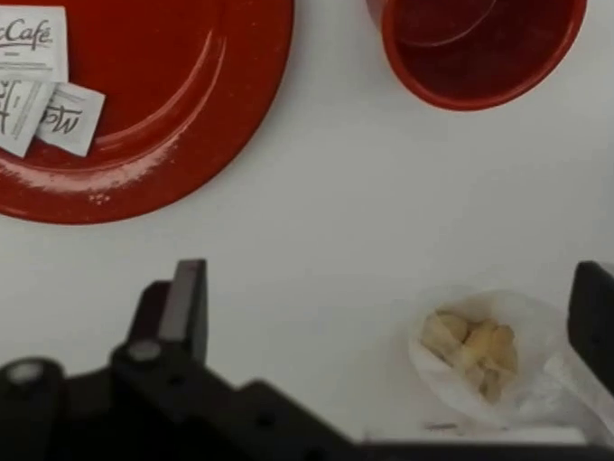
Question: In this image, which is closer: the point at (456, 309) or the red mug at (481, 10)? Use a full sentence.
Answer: Of the two, the point at (456, 309) and the red mug at (481, 10), the one nearest the camera is the red mug at (481, 10).

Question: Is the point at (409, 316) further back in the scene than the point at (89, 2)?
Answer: yes

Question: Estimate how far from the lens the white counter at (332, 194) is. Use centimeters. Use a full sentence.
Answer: The estimated depth of the white counter at (332, 194) from the camera is 43.5 cm.

